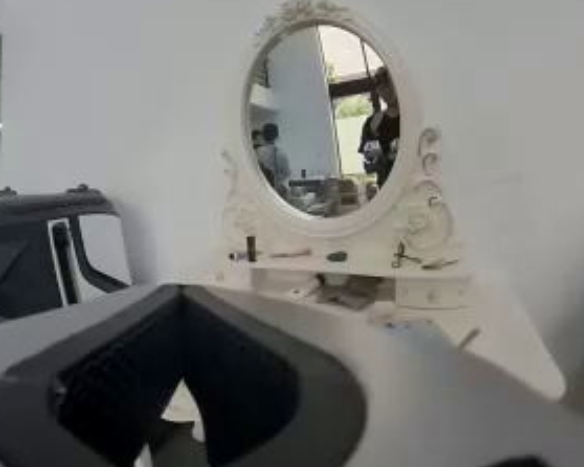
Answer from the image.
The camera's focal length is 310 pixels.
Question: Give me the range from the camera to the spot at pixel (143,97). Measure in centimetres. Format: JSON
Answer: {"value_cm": 108.9}

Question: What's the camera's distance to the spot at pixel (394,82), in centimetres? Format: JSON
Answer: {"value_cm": 81.5}

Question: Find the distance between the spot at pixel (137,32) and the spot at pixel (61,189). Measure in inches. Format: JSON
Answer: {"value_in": 38.0}

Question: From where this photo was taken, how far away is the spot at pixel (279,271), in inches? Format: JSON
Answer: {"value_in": 38.4}

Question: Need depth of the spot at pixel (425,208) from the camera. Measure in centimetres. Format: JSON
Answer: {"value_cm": 87.0}

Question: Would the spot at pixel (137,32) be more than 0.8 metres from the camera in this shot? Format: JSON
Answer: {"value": true}

